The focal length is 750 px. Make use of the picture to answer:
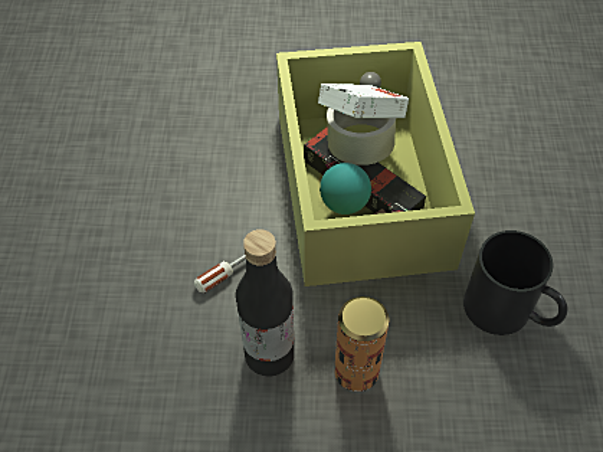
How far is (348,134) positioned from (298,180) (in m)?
0.12

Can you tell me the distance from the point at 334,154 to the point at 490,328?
12.29 inches

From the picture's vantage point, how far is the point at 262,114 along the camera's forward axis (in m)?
1.13

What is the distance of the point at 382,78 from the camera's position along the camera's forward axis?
3.513ft

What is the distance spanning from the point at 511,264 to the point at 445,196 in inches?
4.64

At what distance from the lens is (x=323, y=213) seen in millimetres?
1013

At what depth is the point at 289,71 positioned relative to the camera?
3.412ft

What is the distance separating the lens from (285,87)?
99.0cm

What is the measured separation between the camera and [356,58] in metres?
1.04

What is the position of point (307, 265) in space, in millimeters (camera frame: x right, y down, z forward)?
(7, 48, 910)

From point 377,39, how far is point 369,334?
629 mm

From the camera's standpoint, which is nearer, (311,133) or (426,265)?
(426,265)

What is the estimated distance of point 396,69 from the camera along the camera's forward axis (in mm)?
1061

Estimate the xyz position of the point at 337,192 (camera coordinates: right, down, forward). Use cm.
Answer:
(4.6, -4.2, 94.3)

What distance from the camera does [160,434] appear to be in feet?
2.73
